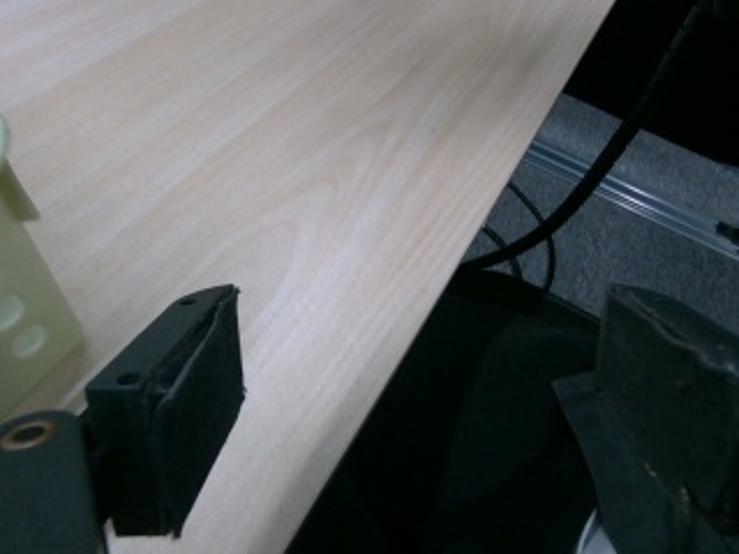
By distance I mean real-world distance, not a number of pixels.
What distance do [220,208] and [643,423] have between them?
6.41 inches

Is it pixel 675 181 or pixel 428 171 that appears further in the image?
pixel 675 181

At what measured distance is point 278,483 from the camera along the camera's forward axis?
0.15 m

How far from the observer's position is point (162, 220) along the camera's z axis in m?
0.19

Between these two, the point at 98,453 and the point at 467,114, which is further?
the point at 467,114

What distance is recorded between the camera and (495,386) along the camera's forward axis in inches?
11.80

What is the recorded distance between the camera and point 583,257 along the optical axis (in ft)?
3.98

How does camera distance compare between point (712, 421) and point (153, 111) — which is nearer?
point (712, 421)

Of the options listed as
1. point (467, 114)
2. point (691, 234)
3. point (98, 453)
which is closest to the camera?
point (98, 453)

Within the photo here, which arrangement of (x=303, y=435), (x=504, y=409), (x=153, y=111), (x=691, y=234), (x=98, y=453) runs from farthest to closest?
(x=691, y=234) → (x=504, y=409) → (x=153, y=111) → (x=303, y=435) → (x=98, y=453)

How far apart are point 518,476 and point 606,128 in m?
1.52

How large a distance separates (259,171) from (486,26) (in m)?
0.18

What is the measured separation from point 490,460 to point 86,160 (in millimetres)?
247

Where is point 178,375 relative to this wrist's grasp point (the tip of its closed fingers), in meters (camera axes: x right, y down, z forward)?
(-0.039, 0.007, -0.040)

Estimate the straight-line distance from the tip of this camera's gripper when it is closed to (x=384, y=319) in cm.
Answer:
6.8

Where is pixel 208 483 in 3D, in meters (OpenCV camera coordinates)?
(-0.046, 0.059, 0.143)

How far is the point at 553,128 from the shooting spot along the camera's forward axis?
147.7cm

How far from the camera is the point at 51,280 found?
13.4cm

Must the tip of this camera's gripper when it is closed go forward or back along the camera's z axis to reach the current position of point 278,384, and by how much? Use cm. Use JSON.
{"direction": "forward", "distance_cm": 4.9}

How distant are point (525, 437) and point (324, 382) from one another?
0.16 metres

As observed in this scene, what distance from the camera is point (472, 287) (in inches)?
16.37

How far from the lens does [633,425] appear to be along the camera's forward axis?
0.283 feet

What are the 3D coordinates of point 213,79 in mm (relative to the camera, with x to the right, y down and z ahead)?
(-74, -94, 239)

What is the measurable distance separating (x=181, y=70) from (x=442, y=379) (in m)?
0.22

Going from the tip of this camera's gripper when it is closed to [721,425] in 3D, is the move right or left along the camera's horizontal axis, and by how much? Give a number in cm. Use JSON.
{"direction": "right", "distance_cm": 3.5}

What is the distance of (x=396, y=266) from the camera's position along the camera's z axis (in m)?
0.19

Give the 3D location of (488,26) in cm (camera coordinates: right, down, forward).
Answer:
(7.3, -15.3, 30.4)
